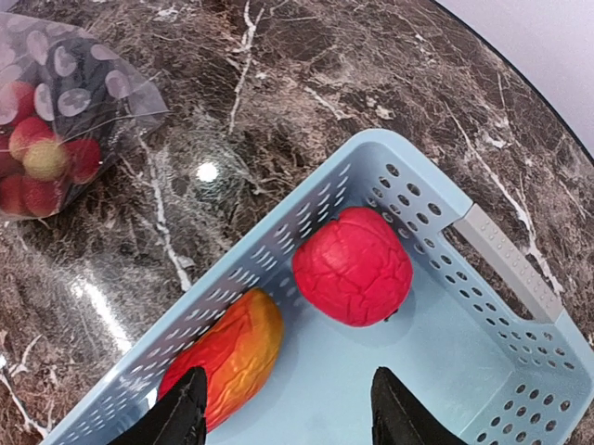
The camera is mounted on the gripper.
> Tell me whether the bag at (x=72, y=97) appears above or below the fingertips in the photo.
above
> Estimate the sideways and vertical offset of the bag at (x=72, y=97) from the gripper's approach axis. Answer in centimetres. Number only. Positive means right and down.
[-15.4, -9.1]
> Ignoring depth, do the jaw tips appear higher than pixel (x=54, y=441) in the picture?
yes
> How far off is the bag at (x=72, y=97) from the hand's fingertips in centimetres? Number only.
22.5
